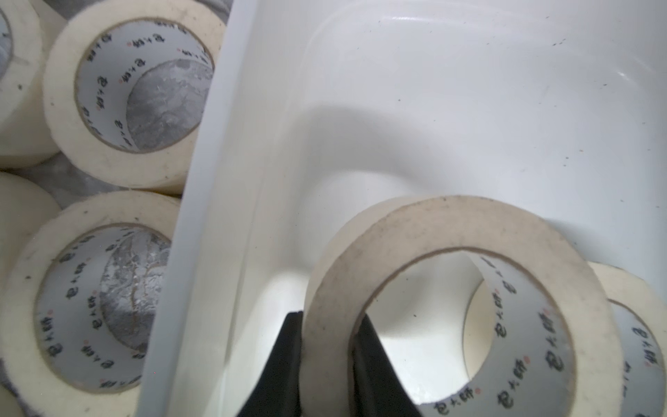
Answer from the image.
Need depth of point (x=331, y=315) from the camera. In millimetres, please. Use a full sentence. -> Point (x=331, y=315) sits 72 millimetres from the camera.
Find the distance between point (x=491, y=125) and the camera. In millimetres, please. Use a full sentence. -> The camera is separated from point (x=491, y=125) by 184 millimetres.
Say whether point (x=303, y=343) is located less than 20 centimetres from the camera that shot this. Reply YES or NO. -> YES
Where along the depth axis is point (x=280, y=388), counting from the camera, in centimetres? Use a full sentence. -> Point (x=280, y=388) lies at roughly 6.0 centimetres from the camera.
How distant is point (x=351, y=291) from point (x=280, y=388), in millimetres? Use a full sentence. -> Going straight from point (x=280, y=388) to point (x=351, y=291) covers 30 millimetres.
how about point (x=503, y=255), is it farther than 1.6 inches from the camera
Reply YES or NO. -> YES
